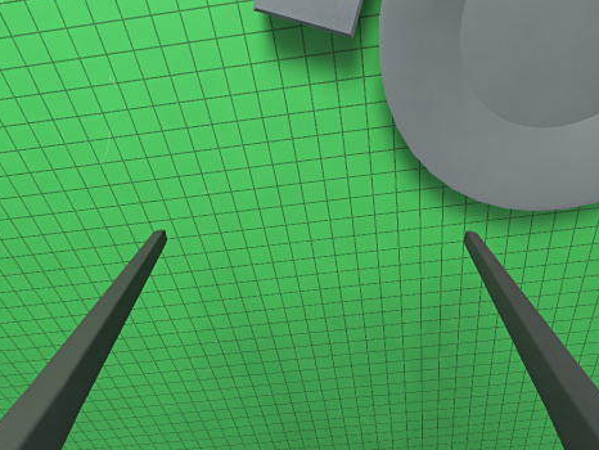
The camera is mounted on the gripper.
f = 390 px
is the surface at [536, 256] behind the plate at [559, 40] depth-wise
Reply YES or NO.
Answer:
YES
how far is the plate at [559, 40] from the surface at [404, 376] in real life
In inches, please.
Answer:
8.9
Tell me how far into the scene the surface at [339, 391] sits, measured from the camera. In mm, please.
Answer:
291
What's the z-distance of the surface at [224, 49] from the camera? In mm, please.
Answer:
165
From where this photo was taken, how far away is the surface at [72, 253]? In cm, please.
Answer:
23.0
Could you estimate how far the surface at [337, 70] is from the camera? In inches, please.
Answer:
6.6
